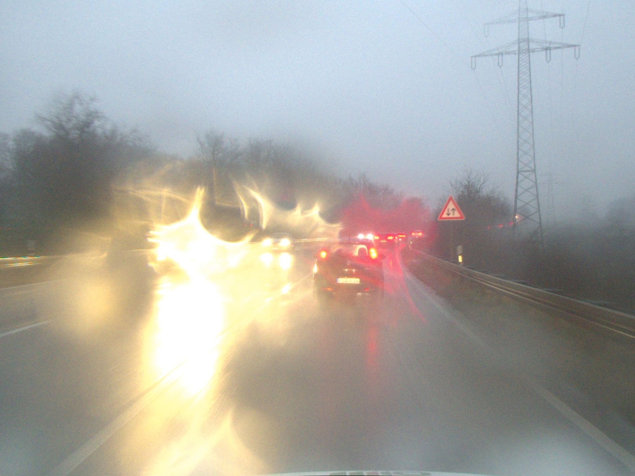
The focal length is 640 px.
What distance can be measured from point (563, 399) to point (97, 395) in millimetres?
4365

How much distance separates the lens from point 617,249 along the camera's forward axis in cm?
1559

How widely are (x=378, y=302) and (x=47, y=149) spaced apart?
31.1 metres

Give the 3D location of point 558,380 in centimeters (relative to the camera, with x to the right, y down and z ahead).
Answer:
(265, 150, 693)

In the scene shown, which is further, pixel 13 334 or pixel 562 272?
pixel 562 272

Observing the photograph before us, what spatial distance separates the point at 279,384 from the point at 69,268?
65.2 ft

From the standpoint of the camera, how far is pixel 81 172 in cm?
3779

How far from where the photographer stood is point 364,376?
6.89 m

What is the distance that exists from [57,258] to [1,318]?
11.3 metres

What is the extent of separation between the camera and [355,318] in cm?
1365

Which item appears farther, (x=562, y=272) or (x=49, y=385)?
(x=562, y=272)

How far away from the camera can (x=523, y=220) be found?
1948 cm

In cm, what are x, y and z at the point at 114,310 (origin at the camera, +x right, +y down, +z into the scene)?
(-391, 134, 1255)

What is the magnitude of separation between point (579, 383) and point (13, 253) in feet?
60.4

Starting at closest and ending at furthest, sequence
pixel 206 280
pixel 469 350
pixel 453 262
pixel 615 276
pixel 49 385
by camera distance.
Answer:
pixel 49 385, pixel 615 276, pixel 453 262, pixel 469 350, pixel 206 280

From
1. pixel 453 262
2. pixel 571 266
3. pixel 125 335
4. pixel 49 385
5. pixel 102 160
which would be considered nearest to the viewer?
pixel 49 385

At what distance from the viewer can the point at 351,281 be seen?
13.7 meters

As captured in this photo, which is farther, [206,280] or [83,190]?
[83,190]

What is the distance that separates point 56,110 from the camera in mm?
37185

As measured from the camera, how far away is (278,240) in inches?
1979

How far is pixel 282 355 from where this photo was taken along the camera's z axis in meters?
7.96

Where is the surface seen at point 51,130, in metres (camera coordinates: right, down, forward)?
(-14.99, -5.77, 36.88)

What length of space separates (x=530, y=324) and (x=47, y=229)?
17605 millimetres
